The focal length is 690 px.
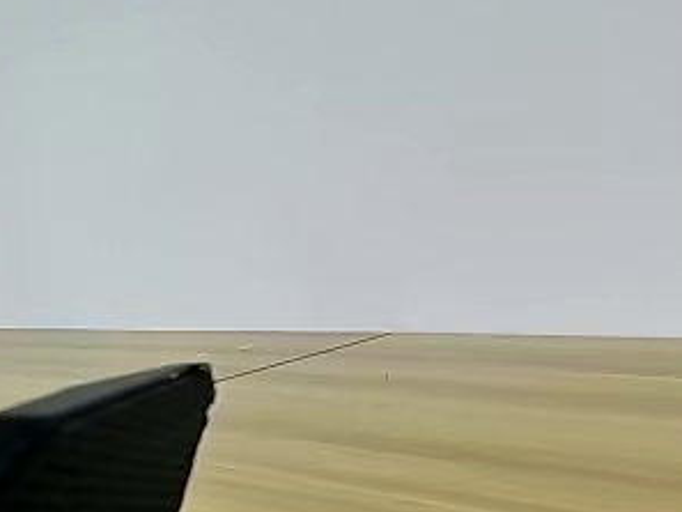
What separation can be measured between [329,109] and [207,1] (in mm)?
198

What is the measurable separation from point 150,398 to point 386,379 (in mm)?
520

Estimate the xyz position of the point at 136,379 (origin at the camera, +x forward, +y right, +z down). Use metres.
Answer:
(0.086, -0.023, 0.015)

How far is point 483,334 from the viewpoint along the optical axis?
727mm

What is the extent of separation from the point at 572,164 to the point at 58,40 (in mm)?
698

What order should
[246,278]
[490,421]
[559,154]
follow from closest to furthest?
[490,421] → [559,154] → [246,278]

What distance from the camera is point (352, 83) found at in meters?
0.770

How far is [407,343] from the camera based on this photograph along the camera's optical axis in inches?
28.88

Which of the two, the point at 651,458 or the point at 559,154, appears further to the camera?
the point at 559,154

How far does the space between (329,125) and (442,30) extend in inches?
6.59

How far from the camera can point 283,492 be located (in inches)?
15.18

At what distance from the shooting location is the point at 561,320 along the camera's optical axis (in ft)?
2.201

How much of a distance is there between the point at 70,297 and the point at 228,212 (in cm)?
30.6

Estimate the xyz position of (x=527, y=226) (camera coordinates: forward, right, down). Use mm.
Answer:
(679, 186, -31)

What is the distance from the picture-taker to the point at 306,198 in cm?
82.8

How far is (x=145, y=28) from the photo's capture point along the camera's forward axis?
91.5 centimetres

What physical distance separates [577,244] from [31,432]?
25.01 inches

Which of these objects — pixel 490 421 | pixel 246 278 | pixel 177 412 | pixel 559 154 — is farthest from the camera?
pixel 246 278

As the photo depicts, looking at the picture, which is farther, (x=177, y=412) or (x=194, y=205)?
(x=194, y=205)

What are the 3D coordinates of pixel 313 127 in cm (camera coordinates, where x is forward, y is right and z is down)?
(80.7, -2.8, -14.3)

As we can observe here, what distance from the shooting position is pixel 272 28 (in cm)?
81.3

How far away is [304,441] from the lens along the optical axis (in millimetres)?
461

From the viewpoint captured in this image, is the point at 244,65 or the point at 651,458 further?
the point at 244,65
